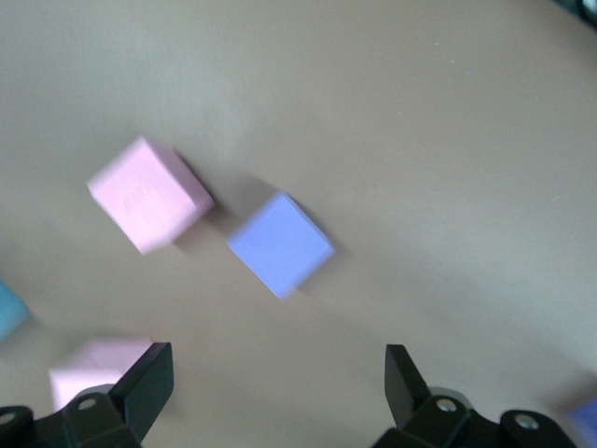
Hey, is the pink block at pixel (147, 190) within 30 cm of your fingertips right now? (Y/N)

Y.

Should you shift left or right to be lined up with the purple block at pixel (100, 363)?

Left.

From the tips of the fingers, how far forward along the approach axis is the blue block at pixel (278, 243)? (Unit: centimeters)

~12.7 cm.

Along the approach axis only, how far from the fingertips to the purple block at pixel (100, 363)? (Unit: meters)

~0.149 m.

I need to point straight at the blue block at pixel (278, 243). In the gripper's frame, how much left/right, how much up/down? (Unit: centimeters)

Left: 0.8 cm; up: 3.9 cm.

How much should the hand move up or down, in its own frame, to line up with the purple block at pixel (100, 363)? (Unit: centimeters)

Down: 7.2 cm.

